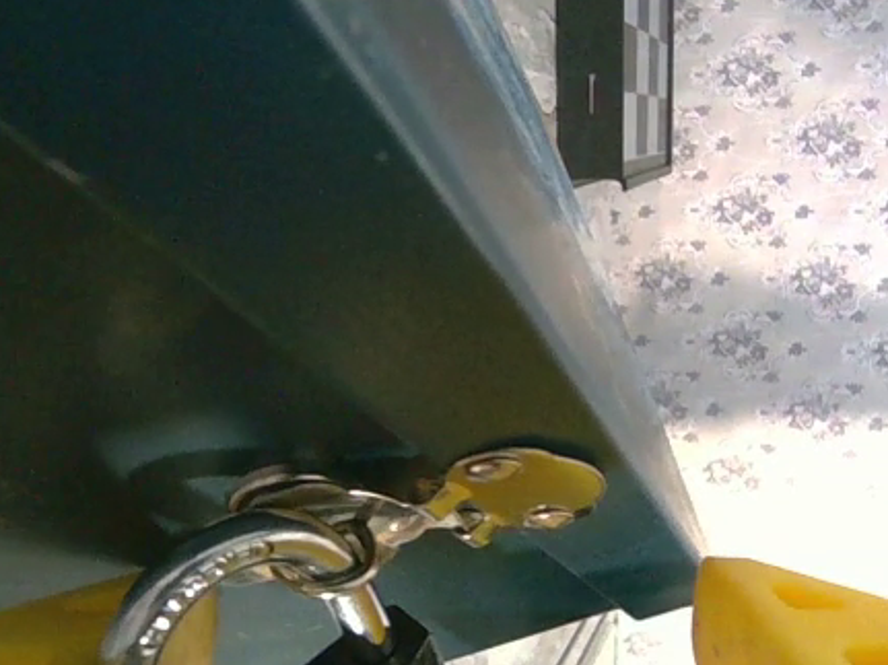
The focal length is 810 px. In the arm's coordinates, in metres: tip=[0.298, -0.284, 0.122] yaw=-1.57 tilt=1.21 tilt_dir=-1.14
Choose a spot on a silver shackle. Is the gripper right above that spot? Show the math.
Silver shackle: pixel (159, 633)
Spot straight below the gripper: (419, 602)
Error right in the image ≈ -0.029 m
Error up in the image ≈ 0.007 m (measured parallel to the ground, though from here the point appears below the landing spot)
Image right, in the arm's axes = (cos(yaw), sin(yaw)) = (cos(-1.57), sin(-1.57)) = (0.001, -1.000)
Image up, in the arm's axes = (-sin(yaw), cos(yaw)) = (1.000, 0.001)
Move = error right × image right + error up × image up = -0.029 × (0.001, -1.000) + 0.007 × (1.000, 0.001) = (0.007, 0.029) m
New position = tip + move = (0.298, -0.284) + (0.007, 0.029) = (0.305, -0.255) m
Length of the move = √(0.007² + 0.029²) = 0.030 m
Lined up (within 0.02 m)? 0.030 ≥ 0.02, so no
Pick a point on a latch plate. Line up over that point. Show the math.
Latch plate: pixel (520, 484)
Spot straight below the gripper: (419, 602)
Error right in the image ≈ -0.009 m (measured parallel to the ground, though from here the point appears right of the landing spot)
Error up in the image ≈ 0.018 m
Image right, in the arm's axes = (cos(yaw), sin(yaw)) = (cos(-1.57), sin(-1.57)) = (0.001, -1.000)
Image up, in the arm's axes = (-sin(yaw), cos(yaw)) = (1.000, 0.001)
Move = error right × image right + error up × image up = -0.009 × (0.001, -1.000) + 0.018 × (1.000, 0.001) = (0.018, 0.009) m
New position = tip + move = (0.298, -0.284) + (0.018, 0.009) = (0.316, -0.275) m
Length of the move = √(0.018² + 0.009²) = 0.02012 m
Already lined up (within 0.02 m)? 0.02012 ≥ 0.02, so no
